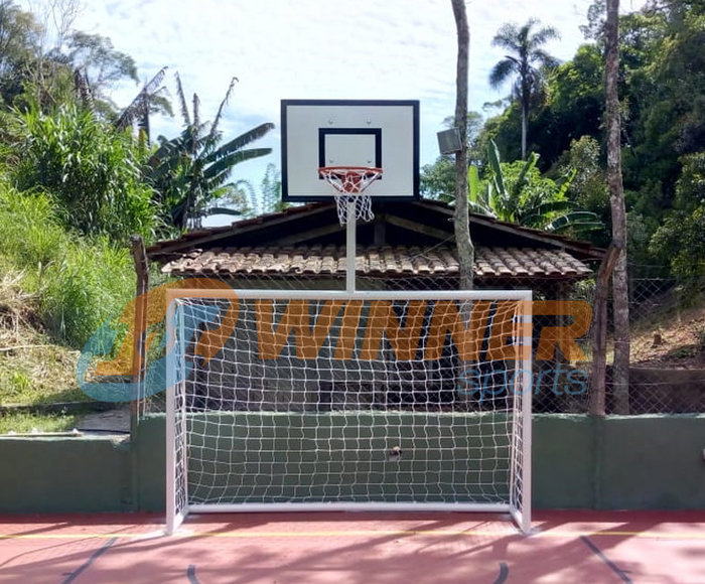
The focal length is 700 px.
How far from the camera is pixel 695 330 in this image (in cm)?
1529

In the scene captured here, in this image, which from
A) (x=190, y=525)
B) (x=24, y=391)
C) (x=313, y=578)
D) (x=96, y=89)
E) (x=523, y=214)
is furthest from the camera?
(x=96, y=89)

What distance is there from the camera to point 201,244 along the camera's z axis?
33.2 feet

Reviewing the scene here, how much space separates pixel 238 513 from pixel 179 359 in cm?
137

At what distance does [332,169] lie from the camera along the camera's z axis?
602 cm

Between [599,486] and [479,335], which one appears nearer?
[599,486]

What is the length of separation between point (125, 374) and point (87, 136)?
310 inches

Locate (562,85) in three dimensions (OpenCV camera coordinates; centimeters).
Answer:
(927, -914, 3105)

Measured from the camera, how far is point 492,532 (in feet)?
17.8

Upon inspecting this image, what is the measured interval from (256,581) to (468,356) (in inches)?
163

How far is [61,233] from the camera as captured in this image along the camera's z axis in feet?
47.6

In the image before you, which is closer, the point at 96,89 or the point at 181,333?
the point at 181,333

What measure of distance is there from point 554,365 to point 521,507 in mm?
4233

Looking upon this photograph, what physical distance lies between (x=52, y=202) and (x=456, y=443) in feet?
42.3

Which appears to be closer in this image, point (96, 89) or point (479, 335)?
point (479, 335)

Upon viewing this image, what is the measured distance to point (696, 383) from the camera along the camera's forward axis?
980cm

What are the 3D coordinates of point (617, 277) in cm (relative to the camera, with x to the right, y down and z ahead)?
(318, -18, 844)

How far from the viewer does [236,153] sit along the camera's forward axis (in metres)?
22.6

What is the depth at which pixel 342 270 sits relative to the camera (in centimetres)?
872

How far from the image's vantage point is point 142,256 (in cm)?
564

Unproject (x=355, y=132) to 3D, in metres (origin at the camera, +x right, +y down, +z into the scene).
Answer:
(0.02, -1.53, 6.73)

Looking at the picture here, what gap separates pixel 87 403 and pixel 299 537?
5.98 meters

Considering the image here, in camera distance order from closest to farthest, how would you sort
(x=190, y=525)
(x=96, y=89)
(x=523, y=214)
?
(x=190, y=525) < (x=523, y=214) < (x=96, y=89)
